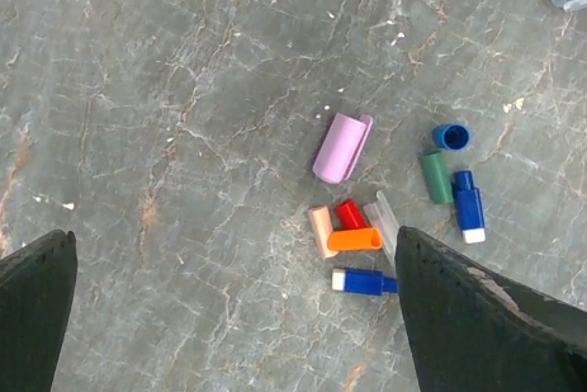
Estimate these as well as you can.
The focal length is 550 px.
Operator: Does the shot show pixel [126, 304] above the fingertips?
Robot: no
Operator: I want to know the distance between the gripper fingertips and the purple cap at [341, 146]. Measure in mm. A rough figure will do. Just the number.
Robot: 181
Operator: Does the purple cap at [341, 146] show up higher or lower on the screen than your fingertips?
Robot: higher
